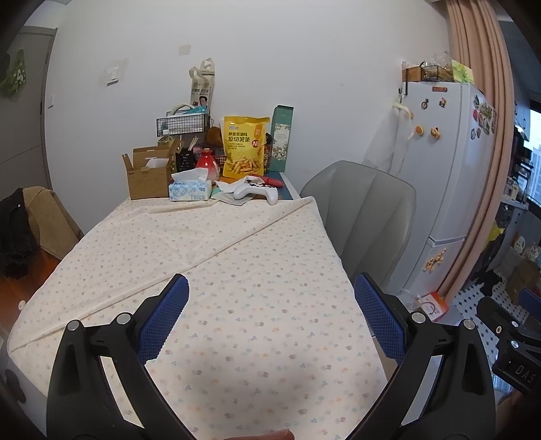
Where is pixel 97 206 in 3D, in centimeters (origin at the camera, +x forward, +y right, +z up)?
(109.3, -121.3, 7.2)

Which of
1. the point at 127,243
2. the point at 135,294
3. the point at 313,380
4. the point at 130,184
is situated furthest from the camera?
the point at 130,184

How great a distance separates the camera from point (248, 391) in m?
0.196

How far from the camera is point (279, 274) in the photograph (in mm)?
409

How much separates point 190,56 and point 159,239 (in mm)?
994

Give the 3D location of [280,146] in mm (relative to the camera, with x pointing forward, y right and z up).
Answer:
(1046, 55, 366)

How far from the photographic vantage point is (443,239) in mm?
860

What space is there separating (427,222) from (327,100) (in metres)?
0.886

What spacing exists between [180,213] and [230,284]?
0.330 m

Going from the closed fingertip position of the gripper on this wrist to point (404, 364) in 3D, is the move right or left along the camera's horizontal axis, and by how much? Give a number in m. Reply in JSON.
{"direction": "right", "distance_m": 0.042}

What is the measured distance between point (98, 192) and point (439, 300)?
2.506 meters

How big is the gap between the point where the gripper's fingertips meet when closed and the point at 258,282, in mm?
270

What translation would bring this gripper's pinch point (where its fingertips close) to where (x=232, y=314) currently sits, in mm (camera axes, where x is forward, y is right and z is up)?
(180, -61, -125)

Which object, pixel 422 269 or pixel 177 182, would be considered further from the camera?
pixel 422 269

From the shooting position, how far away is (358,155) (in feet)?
3.880

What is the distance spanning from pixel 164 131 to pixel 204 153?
0.886 ft

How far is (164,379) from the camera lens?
0.614 ft

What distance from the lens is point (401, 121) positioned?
1.004 m

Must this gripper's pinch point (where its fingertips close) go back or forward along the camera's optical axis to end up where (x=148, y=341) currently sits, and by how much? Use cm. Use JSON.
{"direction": "back", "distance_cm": 6.9}

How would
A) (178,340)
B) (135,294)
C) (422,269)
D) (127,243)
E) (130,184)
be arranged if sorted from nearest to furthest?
(178,340), (135,294), (127,243), (130,184), (422,269)

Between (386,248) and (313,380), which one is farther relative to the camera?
(386,248)

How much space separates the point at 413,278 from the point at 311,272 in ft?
3.239

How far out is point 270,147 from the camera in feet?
3.311

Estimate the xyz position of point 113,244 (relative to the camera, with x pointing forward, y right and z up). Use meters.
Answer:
(0.418, -0.398, -0.071)

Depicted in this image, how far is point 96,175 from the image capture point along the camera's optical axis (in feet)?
3.298

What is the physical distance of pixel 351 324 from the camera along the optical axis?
0.992 ft
